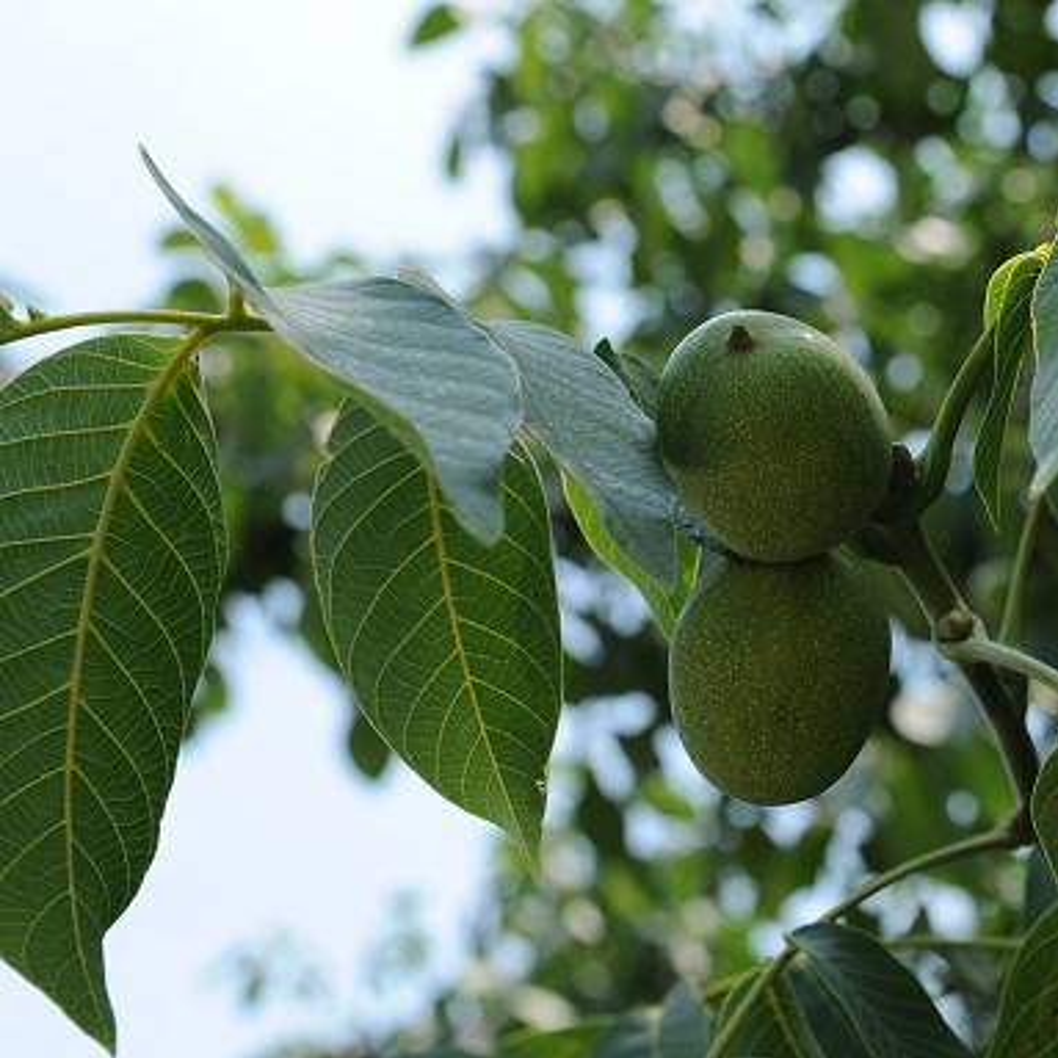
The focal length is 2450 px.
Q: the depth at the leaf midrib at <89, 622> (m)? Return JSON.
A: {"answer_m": 0.443}
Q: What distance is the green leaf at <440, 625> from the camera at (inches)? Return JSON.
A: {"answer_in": 17.8}
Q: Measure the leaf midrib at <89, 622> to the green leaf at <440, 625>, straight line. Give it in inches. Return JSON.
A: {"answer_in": 2.5}
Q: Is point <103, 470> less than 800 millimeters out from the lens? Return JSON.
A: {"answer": true}
